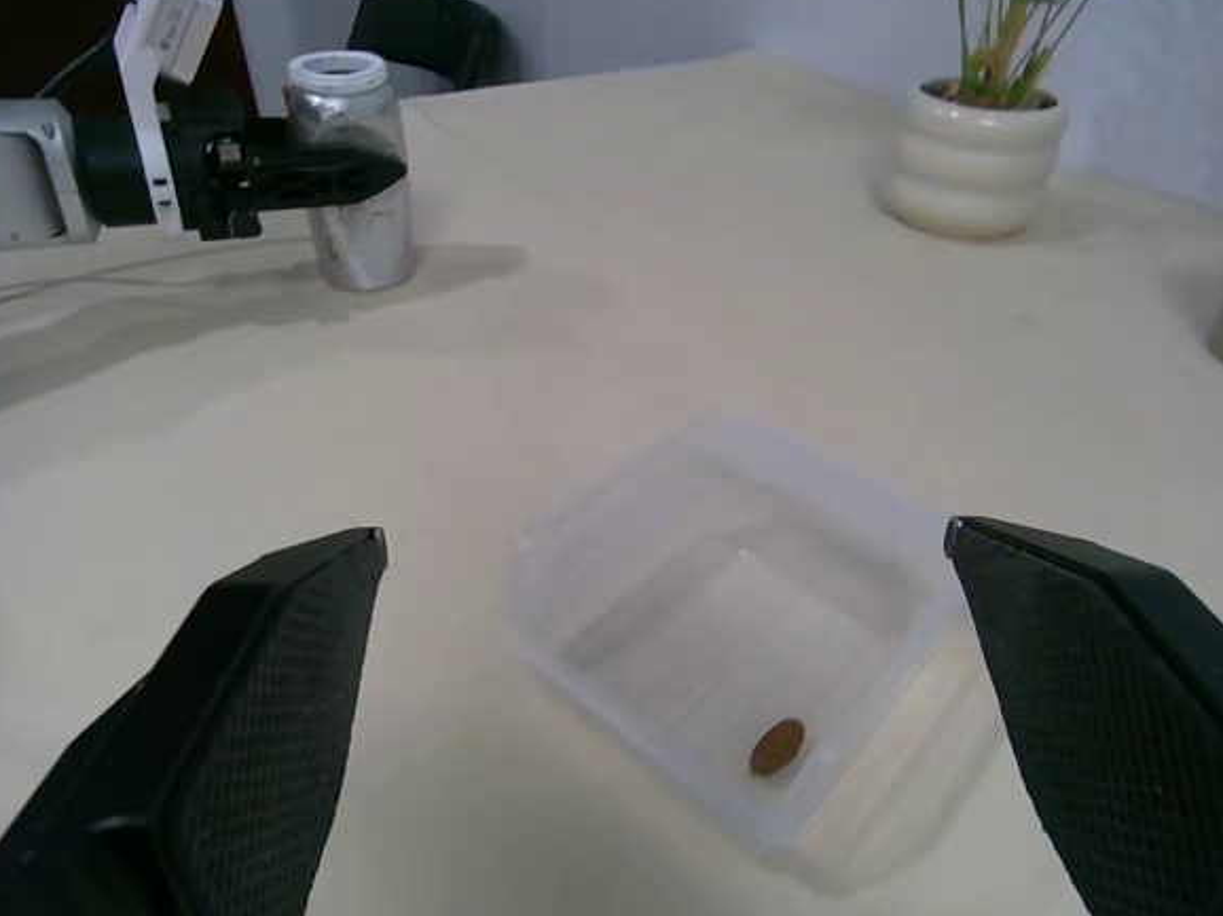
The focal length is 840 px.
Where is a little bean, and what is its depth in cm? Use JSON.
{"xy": [779, 749], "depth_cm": 23.3}
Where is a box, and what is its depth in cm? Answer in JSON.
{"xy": [735, 614], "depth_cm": 28.4}
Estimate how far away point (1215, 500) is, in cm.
33.9
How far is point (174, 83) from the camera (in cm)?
35.5
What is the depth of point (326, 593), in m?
0.086
